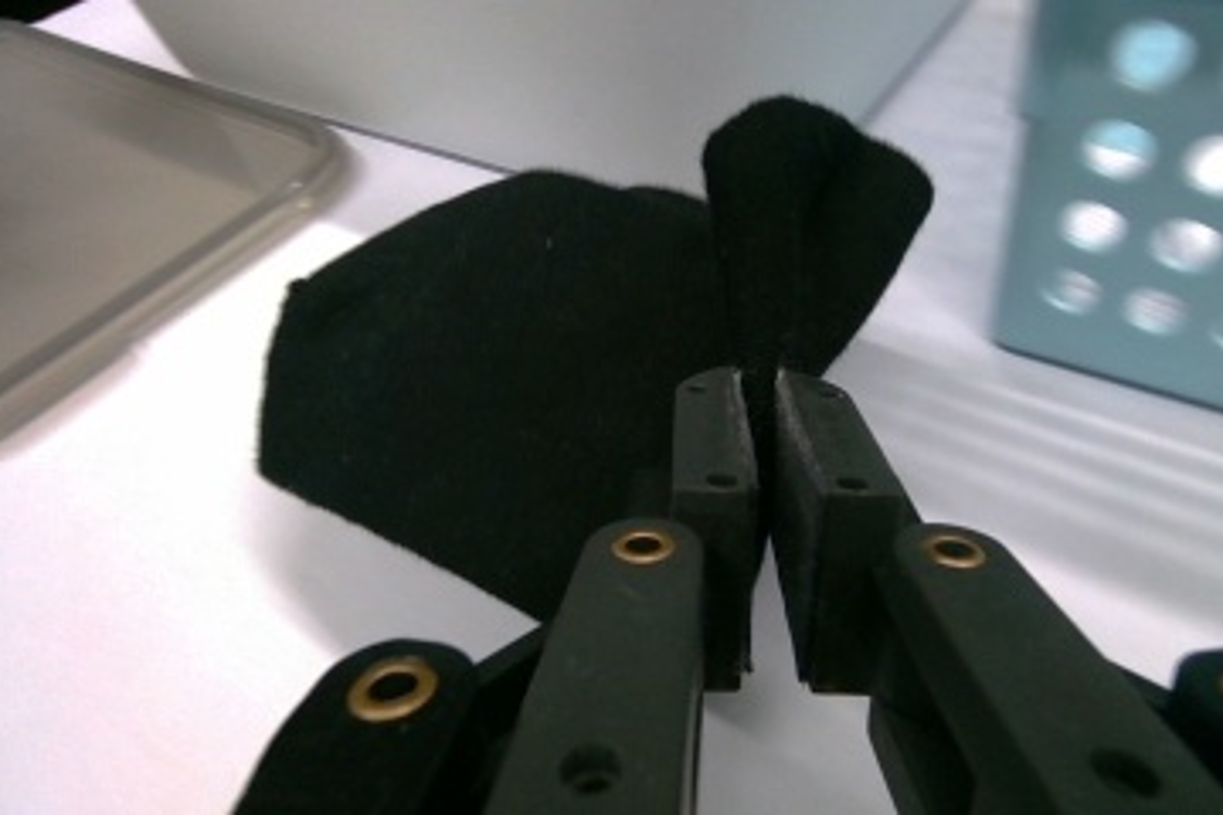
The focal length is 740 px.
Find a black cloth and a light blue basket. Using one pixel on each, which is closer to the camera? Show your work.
Black cloth: at (487, 344), depth ≈ 17.0 cm
Light blue basket: at (1207, 280), depth ≈ 12.7 cm
Comparison: 12.7 < 17.0
Closer to the camera: light blue basket
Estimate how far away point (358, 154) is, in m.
0.26
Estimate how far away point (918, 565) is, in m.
0.07
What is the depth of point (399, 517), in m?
0.15
